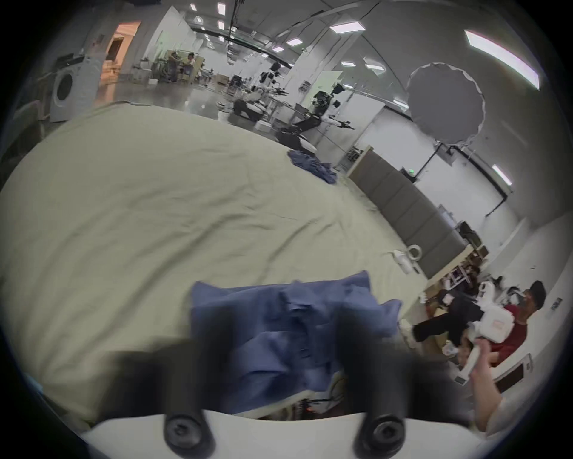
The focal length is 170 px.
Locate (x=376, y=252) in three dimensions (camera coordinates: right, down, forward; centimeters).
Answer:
(36.4, 9.0, 62.4)

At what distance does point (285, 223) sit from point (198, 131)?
55.4cm

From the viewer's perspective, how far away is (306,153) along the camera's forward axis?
264.6 centimetres

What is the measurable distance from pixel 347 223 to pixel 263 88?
3901mm

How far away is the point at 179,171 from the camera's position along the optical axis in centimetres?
34.1

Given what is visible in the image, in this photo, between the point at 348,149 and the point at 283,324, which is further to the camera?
the point at 348,149

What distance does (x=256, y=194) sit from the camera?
1.462ft

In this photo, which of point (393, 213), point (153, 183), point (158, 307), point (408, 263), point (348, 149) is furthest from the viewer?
point (348, 149)

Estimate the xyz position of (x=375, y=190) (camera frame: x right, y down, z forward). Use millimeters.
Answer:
(720, -324, 1232)

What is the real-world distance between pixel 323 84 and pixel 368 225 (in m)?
4.156

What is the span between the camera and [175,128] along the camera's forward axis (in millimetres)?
486

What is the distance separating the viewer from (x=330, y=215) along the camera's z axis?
23.91 inches

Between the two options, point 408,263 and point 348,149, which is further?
point 348,149

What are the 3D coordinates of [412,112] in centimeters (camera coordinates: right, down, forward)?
(121.6, -114.0, 107.0)

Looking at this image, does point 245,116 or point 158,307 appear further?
point 245,116

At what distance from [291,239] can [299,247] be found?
0.025 metres

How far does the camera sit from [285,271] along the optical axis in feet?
1.021

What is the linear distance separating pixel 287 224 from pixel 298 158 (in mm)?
591

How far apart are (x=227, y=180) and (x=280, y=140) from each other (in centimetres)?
248.2

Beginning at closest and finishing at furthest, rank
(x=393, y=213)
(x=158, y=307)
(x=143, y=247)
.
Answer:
(x=158, y=307), (x=143, y=247), (x=393, y=213)

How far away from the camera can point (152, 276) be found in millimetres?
174

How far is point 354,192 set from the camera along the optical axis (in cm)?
114.9

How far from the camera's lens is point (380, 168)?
1.202 metres
